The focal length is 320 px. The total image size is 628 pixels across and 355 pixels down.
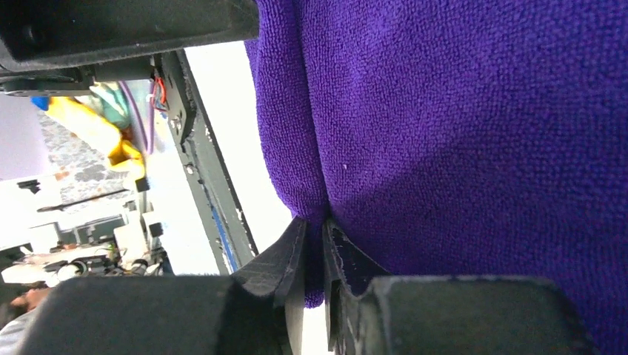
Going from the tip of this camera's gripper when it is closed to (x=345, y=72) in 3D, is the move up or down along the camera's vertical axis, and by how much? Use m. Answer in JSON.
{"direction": "up", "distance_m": 0.055}

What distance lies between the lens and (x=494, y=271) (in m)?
0.092

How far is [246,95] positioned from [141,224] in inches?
33.87

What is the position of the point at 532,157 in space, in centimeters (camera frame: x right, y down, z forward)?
(5.2, -0.6, 7.7)

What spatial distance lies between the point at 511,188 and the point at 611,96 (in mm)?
28

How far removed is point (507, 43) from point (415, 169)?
4.2cm

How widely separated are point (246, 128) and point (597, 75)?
0.183 m

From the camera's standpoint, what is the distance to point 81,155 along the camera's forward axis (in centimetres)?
198.2

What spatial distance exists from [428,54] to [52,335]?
9.6 centimetres

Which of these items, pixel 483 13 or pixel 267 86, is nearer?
pixel 483 13

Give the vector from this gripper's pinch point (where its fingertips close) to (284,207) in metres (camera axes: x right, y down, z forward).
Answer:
(-0.019, -0.001, 0.046)

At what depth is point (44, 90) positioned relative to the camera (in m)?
0.267

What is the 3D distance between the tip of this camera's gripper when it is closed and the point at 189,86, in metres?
0.210

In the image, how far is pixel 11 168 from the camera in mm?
1999

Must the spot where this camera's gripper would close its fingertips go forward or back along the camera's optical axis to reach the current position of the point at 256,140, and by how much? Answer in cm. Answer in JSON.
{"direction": "forward", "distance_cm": 5.5}

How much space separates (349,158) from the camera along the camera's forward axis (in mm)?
122

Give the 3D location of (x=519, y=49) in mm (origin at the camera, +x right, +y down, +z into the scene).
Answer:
(47, -31, 73)

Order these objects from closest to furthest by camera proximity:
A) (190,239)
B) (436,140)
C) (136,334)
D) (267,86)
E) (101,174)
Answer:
(136,334), (436,140), (267,86), (190,239), (101,174)

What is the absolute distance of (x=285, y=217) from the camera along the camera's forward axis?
7.81 inches

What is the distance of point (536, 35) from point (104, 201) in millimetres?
2377

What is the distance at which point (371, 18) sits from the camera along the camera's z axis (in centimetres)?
9.9

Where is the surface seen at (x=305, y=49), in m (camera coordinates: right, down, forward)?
(-0.004, -0.050, 0.122)

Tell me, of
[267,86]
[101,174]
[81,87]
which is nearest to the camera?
[267,86]

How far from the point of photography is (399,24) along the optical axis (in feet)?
0.303

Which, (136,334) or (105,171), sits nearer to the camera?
(136,334)

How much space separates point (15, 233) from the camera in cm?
244.1

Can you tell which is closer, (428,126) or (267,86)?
(428,126)
